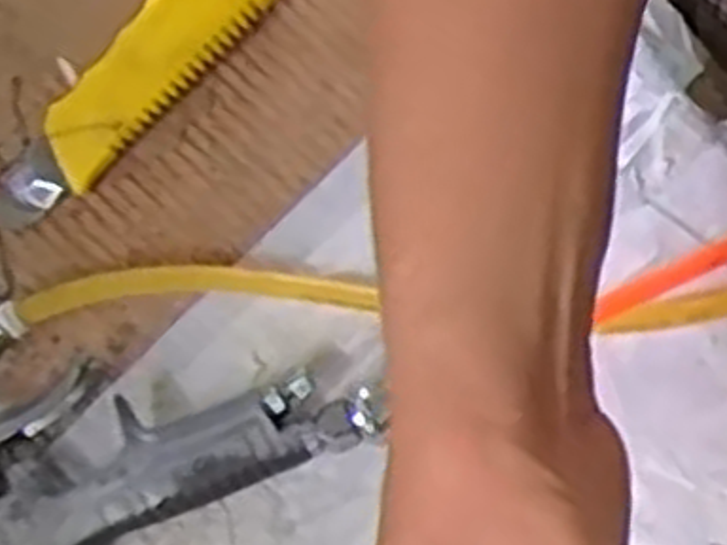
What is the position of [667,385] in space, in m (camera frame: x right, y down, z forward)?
(0.111, 0.041, 0.459)

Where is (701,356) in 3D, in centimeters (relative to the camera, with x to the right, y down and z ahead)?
(12.4, 3.1, 45.9)

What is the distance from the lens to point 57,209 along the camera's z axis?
1.615ft

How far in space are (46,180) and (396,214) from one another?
0.230 meters

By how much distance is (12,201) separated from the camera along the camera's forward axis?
49.8 cm

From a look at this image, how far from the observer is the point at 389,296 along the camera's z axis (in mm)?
290

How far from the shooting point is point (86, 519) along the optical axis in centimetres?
45.6

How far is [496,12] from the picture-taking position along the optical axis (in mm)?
301

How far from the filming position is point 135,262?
0.487 meters

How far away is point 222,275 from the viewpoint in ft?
1.562

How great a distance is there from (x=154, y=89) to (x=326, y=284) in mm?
100

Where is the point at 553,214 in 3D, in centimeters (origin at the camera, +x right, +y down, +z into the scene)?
(4.5, -1.4, 29.4)

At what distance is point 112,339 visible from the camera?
0.489 metres

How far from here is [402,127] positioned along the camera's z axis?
304mm
